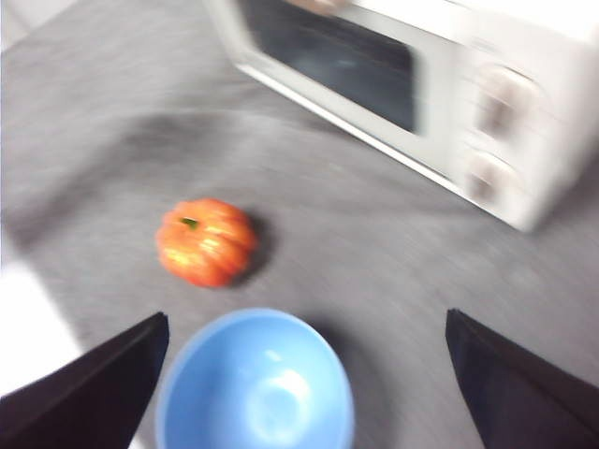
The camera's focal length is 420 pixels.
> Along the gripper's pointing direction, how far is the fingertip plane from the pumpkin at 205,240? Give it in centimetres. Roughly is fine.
23 cm
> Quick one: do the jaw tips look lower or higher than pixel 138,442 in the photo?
Higher
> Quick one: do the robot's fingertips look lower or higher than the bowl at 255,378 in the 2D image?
Higher
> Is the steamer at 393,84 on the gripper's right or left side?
Right
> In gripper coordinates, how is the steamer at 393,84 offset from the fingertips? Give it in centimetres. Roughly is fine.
Right: 7 cm, up: 5 cm, forward: 24 cm
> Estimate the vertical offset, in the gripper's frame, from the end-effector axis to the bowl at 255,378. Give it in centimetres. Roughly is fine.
Down: 17 cm
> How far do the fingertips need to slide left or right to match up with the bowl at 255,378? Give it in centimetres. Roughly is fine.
Left: 4 cm
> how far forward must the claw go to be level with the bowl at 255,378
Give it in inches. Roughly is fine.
7 in
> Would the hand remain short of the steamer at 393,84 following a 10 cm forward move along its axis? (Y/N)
Y
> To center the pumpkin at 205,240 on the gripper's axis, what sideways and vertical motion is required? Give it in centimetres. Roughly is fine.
Left: 9 cm, down: 8 cm
